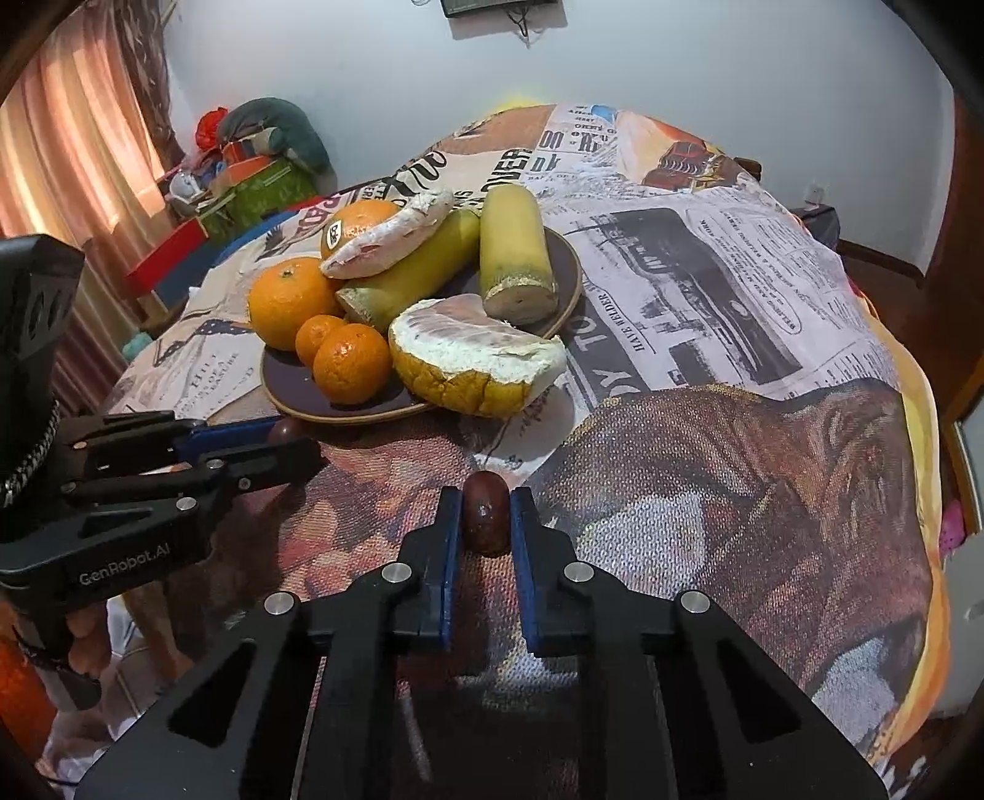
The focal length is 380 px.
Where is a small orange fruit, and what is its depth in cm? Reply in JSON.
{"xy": [353, 365], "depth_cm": 15.3}
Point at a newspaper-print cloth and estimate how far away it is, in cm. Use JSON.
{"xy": [736, 434], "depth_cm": 13.2}
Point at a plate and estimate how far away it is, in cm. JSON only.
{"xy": [288, 381], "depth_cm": 19.2}
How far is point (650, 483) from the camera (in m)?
0.121
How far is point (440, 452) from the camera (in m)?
0.148
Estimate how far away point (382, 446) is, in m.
0.156
